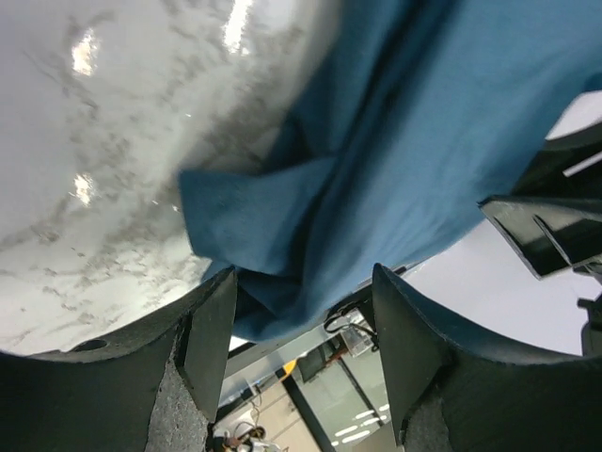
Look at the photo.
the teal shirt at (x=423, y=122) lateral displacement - 40mm right
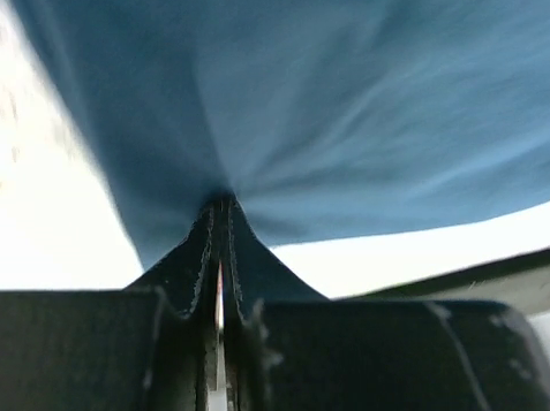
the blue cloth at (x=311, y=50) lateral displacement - 23mm right
